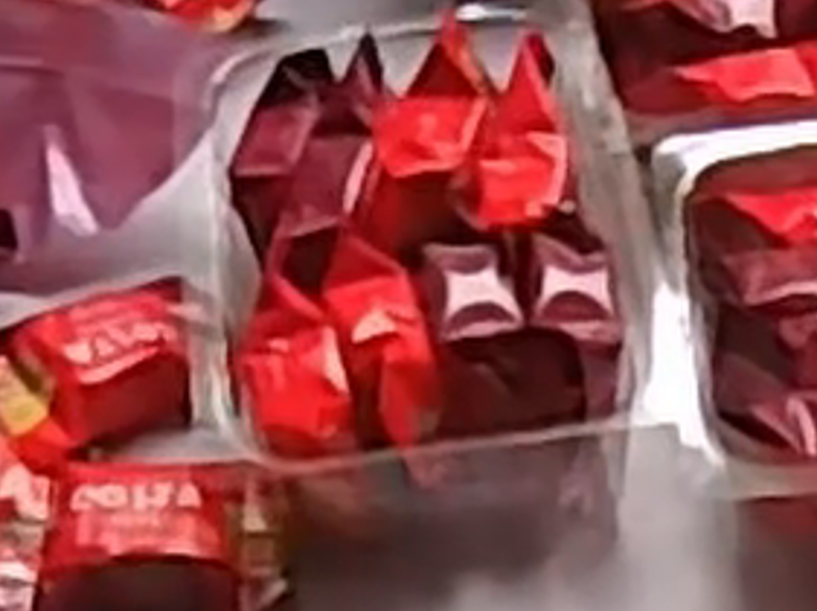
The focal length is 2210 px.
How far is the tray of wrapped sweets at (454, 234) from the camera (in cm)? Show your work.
Endpoints: (447, 9), (447, 517)
Real span ≈ 10.5 cm
Apparent span = 517 - 9 = 508 px
Distance = focal length * real span / apparent span = 2210 * 10.5 / 508 = 45.7 cm
